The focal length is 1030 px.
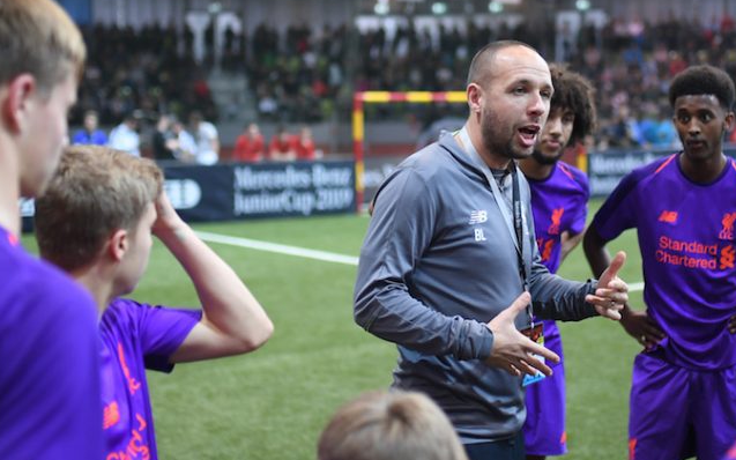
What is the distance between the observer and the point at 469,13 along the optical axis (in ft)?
97.9

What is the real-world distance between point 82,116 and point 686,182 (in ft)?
78.5

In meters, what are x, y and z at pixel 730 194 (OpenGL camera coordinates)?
(1.59, 0.15, -4.41)

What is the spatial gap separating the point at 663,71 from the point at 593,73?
2.53 m

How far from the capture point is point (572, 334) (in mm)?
9479

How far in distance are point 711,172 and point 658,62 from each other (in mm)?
28075

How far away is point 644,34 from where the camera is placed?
3126 cm

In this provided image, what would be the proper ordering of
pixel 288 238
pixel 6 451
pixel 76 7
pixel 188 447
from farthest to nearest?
pixel 76 7, pixel 288 238, pixel 188 447, pixel 6 451

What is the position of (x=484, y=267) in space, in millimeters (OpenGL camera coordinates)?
(377, -121, -3307)

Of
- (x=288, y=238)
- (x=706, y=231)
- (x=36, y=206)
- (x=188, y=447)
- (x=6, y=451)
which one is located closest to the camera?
(x=6, y=451)

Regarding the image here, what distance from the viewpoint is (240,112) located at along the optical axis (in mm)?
29482

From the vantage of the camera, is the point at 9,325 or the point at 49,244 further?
the point at 49,244

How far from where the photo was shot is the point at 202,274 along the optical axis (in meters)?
2.74

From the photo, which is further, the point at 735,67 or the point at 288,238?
the point at 735,67

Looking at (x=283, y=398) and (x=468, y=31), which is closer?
(x=283, y=398)

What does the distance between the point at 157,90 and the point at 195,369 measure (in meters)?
20.8

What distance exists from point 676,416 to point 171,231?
2.49 m

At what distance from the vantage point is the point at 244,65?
30325 millimetres

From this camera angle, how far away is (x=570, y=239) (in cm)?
544

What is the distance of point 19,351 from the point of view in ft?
4.84

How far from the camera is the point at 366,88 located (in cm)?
2870

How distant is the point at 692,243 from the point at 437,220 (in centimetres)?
162

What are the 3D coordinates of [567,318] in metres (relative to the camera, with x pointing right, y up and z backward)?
(0.70, -0.31, -3.56)
